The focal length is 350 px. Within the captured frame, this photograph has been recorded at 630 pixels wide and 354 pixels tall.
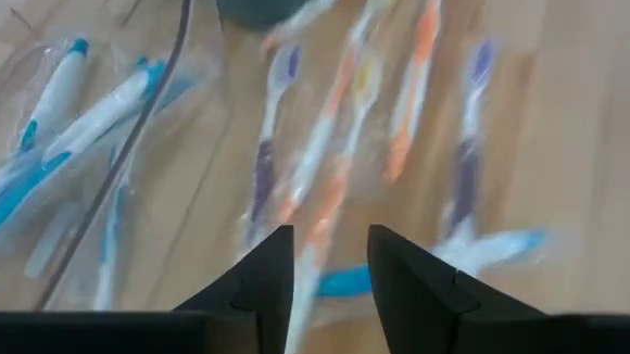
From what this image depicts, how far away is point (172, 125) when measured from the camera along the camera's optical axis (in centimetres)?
19.4

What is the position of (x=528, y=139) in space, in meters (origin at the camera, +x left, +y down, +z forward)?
(-0.119, -0.021, 0.199)

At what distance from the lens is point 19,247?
16.4cm

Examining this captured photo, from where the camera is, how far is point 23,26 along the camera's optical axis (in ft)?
0.72

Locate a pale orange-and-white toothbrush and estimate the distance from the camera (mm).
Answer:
[322,214], 180 mm

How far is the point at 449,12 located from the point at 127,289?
9.77 inches

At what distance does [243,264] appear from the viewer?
7.5 cm

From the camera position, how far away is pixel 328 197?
0.18 m

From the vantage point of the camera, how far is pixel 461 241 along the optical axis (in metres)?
0.17

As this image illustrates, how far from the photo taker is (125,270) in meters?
0.17

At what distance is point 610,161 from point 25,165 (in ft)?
1.01

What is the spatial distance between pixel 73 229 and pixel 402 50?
209 millimetres

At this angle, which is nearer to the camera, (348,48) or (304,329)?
(304,329)

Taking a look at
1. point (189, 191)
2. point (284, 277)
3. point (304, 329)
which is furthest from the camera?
point (189, 191)

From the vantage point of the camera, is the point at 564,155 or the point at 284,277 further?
the point at 564,155

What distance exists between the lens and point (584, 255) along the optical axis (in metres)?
0.18

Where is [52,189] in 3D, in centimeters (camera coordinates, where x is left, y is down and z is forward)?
(13.0, 0.6, 16.9)

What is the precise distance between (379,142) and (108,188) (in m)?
0.14
